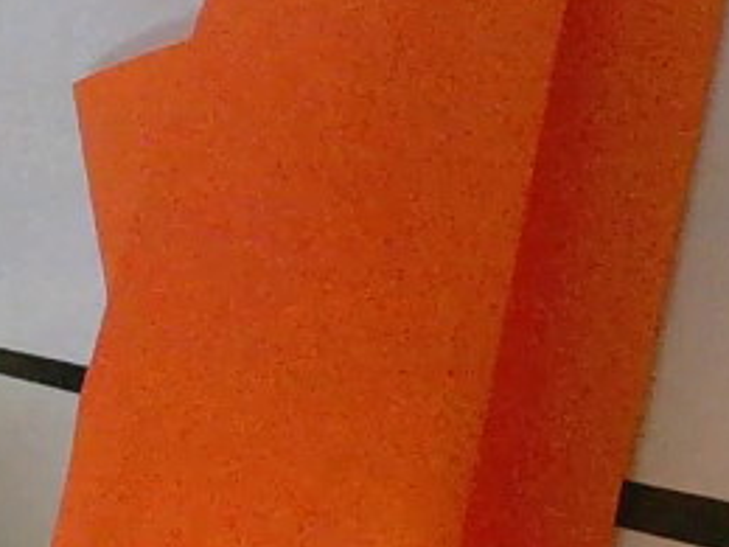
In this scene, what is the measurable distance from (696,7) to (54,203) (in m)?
0.09

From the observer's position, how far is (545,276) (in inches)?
3.36

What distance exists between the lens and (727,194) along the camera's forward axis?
0.08 meters

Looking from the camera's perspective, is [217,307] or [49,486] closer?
[217,307]

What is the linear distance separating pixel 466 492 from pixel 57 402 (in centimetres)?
7.7

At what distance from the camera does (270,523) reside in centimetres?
8.7

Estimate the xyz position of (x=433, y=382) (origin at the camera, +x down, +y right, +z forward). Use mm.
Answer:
(8, 5, 84)

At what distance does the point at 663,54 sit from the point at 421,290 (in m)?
0.02

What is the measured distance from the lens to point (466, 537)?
0.299ft

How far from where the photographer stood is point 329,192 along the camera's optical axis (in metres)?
0.08

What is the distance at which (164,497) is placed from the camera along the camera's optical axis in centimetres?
8.9

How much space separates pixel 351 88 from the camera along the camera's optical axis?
0.08 m

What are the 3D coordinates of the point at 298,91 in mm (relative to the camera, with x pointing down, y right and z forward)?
(-14, -5, 83)

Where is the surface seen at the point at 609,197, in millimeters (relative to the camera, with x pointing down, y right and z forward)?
(-6, 17, 82)

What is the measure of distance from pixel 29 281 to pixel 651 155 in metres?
0.09

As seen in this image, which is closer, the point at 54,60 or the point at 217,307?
the point at 217,307

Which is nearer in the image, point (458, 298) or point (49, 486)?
point (458, 298)

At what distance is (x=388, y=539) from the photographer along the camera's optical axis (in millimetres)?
86

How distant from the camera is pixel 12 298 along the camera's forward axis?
148 mm
